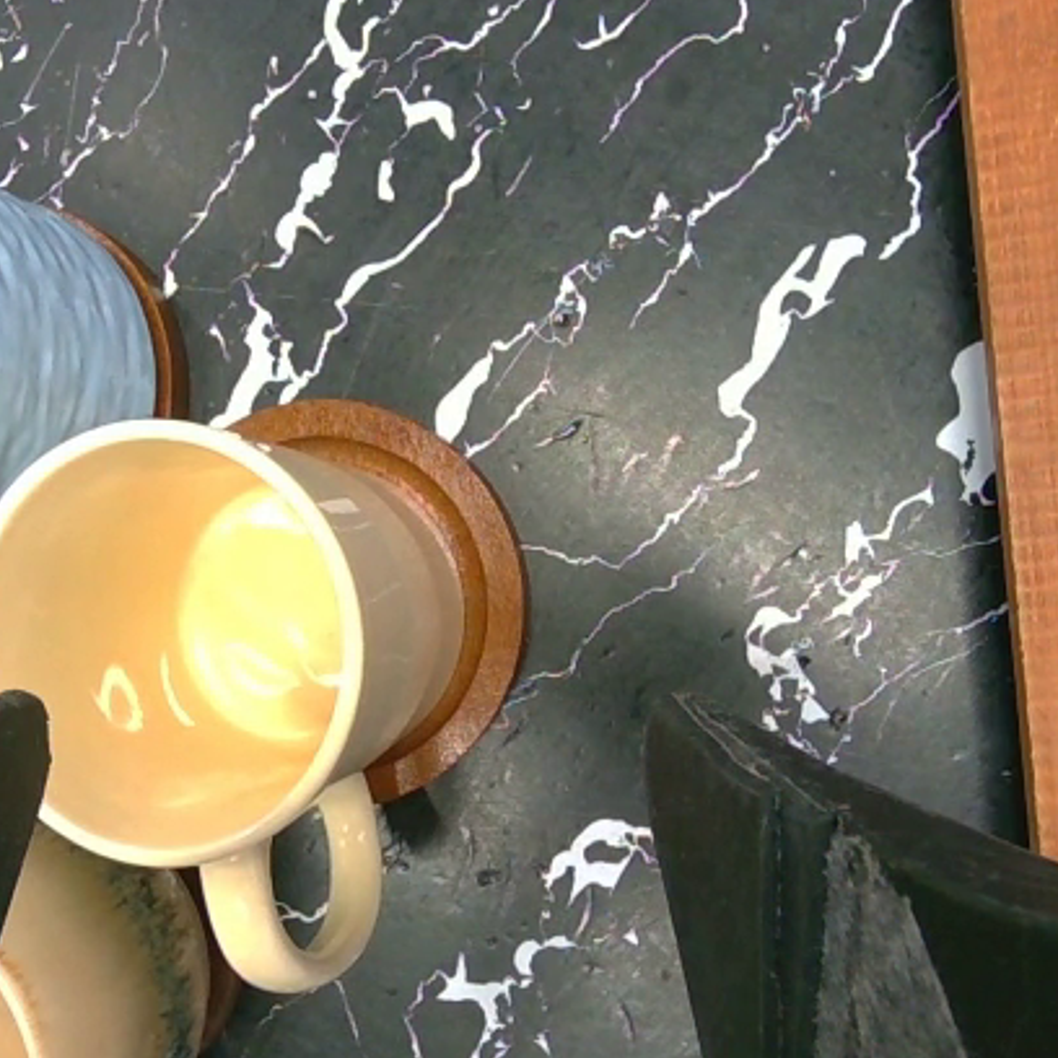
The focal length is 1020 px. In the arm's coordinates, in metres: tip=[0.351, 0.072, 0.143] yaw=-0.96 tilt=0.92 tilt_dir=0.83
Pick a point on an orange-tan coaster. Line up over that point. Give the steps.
Orange-tan coaster: pixel (377, 442)
Going straight down, the gripper lands at: (480, 665)
Error right in the image ≈ -0.026 m
Error up in the image ≈ 0.059 m
Image right, in the arm's axes = (cos(yaw), sin(yaw)) = (cos(-0.96), sin(-0.96)) = (0.574, -0.819)
Image up, in the arm's axes = (-sin(yaw), cos(yaw)) = (0.819, 0.574)
Move = error right × image right + error up × image up = -0.026 × (0.574, -0.819) + 0.059 × (0.819, 0.574) = (0.033, 0.055) m
Target = tip + move = (0.351, 0.072) + (0.033, 0.055) = (0.384, 0.127) m
Distance to move = √(0.033² + 0.055²) = 0.064 m
Lined up before the move (within 0.02 m)? 0.064 ≥ 0.02, so no
